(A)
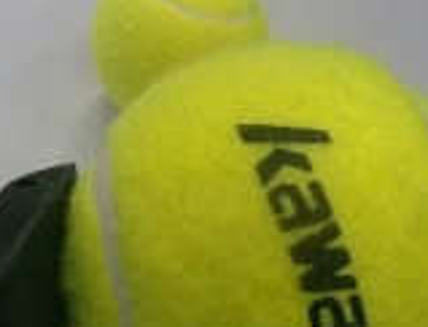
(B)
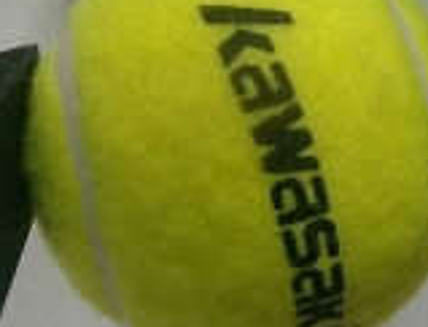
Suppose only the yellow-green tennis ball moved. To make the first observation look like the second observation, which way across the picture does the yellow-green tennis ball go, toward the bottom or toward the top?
toward the top
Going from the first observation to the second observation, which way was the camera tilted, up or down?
down
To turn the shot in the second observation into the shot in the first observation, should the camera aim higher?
yes
